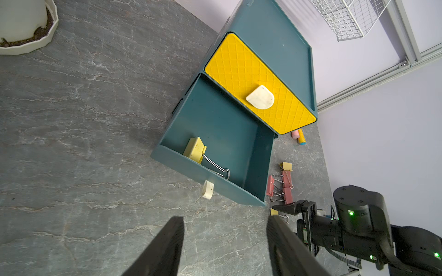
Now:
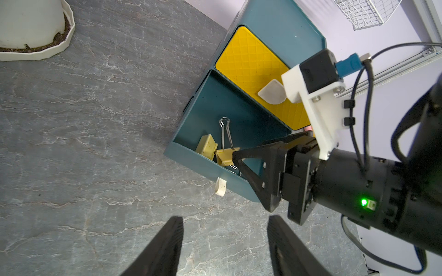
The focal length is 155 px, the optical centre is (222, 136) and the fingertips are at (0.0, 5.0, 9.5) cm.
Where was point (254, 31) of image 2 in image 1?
[242, 38]
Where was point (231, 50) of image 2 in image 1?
[220, 55]
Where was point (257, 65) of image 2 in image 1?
[246, 71]
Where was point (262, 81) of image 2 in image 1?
[250, 86]
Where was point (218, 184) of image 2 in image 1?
[206, 187]
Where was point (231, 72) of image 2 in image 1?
[220, 77]
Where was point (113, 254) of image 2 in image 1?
[94, 261]
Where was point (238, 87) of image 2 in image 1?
[227, 92]
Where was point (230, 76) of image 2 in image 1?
[220, 80]
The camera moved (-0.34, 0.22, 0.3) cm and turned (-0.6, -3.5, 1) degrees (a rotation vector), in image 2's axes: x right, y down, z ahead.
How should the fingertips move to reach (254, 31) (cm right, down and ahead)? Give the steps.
Match in image 1: (242, 38)
Lens distortion: small
Corrected for the turn = (242, 38) rotated by (0.6, 3.5, -1) degrees = (250, 34)
Shift in x = 250 - 254 = -4 px, too small to triangulate
Estimated depth: about 18.2 cm
Right of the camera: about 3.7 cm
Down from the camera: about -11.5 cm
Offset = (right, down, depth) - fingertips = (3.7, -11.5, 18.2) - (0.0, 5.0, 9.5) = (3.7, -16.5, 8.7) cm
Would closing now pinch that exact spot? no
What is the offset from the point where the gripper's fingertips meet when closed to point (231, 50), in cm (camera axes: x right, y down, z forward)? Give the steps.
Match in image 1: (220, 55)
Lens distortion: small
Corrected for the turn = (220, 55) rotated by (0.6, 3.5, -1) degrees = (228, 53)
Shift in x = 228 - 231 = -3 px, too small to triangulate
Estimated depth: about 20.2 cm
Right of the camera: about 1.1 cm
Down from the camera: about -10.4 cm
Offset = (right, down, depth) - fingertips = (1.1, -10.4, 20.2) - (0.0, 5.0, 9.5) = (1.1, -15.4, 10.7) cm
Would closing now pinch that exact spot? no
